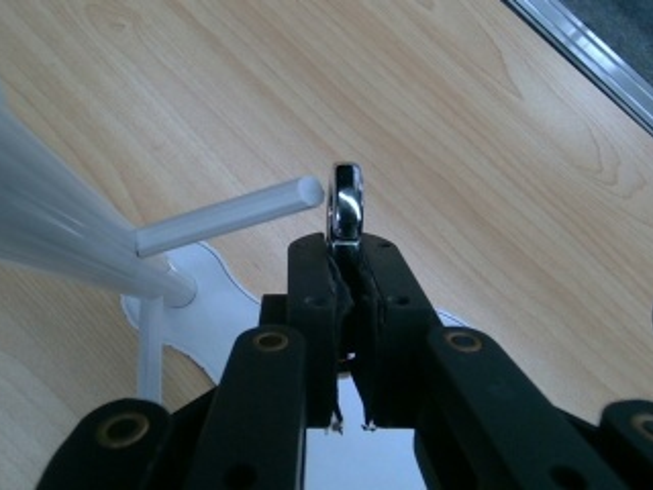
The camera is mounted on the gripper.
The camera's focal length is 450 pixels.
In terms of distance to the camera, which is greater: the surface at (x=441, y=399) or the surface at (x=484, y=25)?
the surface at (x=484, y=25)
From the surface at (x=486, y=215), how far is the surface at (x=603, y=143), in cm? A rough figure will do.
around 10 centimetres
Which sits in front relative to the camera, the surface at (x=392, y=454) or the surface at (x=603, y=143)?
the surface at (x=392, y=454)
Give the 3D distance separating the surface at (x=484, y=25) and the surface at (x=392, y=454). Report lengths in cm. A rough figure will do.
around 27 centimetres
